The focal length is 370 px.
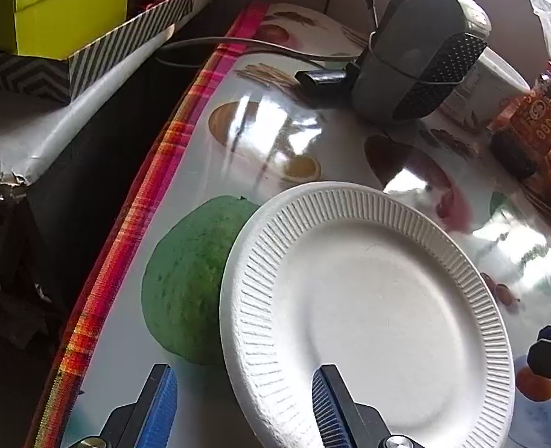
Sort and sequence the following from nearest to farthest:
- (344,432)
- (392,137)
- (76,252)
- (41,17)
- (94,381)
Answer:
(344,432)
(94,381)
(41,17)
(392,137)
(76,252)

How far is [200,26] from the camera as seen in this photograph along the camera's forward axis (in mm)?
499

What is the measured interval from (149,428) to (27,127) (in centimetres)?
21.3

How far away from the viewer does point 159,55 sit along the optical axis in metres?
0.339

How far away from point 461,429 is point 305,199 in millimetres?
143

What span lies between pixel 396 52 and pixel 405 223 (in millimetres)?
123

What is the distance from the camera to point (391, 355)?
0.539 feet

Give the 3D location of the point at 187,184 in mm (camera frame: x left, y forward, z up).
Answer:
(47, 196, 22)

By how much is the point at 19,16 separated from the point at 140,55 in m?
0.128

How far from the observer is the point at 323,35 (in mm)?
393

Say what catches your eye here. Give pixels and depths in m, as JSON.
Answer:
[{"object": "white ribbed paper plate", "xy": [371, 322], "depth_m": 0.171}]

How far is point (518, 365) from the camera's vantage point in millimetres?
194

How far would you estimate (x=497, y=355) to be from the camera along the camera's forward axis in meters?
0.179

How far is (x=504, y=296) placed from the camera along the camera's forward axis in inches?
8.94

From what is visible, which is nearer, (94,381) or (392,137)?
(94,381)

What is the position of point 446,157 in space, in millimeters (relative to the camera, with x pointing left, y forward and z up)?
(-155, 310, 64)

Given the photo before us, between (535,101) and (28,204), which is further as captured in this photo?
(535,101)

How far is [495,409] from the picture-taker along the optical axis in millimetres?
155
